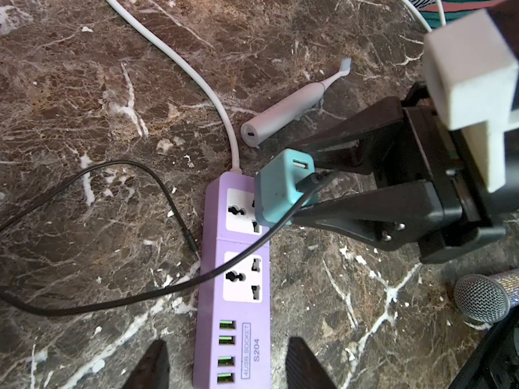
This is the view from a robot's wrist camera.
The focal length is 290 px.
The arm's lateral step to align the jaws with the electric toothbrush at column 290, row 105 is 7.0 cm to the right.
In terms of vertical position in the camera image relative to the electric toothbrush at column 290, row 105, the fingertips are further down.
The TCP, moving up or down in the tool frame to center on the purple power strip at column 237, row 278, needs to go 6.9 cm down.
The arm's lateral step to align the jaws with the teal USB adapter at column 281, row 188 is 3.6 cm to the right.
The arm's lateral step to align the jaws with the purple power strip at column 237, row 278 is 0.9 cm to the right.
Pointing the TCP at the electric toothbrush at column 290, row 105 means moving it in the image up.
